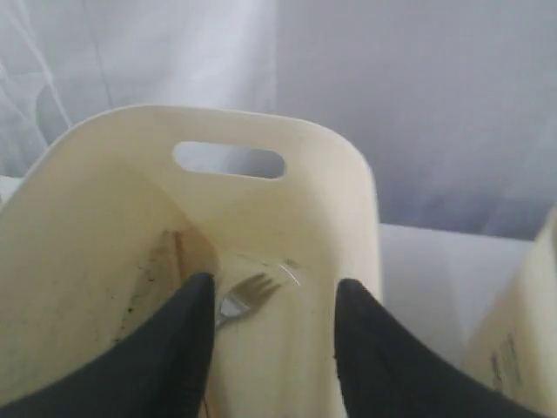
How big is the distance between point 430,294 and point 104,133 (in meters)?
0.28

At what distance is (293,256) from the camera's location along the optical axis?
36.3cm

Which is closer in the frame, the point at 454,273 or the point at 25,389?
the point at 25,389

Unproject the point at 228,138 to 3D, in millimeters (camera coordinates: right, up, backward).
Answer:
(-32, 38, -285)

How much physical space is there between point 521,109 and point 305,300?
9.90 inches

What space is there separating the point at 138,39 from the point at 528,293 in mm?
343

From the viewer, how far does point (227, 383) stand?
0.998 ft

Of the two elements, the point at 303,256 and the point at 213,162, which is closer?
the point at 303,256

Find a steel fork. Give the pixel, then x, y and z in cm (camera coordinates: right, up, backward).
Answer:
[250,295], at (-2.2, -8.1, -35.1)

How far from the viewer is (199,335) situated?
4.39 inches

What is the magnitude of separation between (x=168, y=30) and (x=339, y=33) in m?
0.14

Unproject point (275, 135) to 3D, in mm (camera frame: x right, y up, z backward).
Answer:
(-1, 39, -274)

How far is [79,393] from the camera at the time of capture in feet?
0.23

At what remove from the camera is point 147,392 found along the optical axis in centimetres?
8.0

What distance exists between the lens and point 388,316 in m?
0.09

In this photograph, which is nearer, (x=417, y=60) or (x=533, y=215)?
(x=417, y=60)

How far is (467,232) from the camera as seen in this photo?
0.50 m

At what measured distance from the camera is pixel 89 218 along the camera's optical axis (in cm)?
27.4
